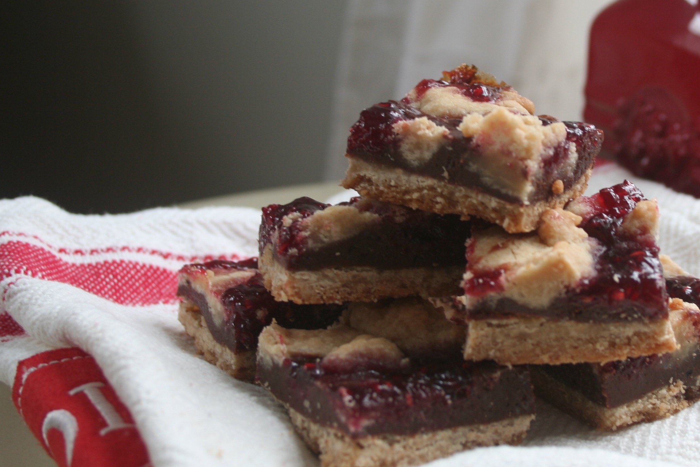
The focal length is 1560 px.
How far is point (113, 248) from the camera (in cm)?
41.8
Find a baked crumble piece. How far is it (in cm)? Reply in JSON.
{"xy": [389, 389], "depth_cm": 32.4}
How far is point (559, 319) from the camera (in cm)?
33.5
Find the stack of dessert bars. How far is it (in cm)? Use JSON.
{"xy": [463, 289], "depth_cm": 33.7}
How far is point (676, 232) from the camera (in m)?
0.427
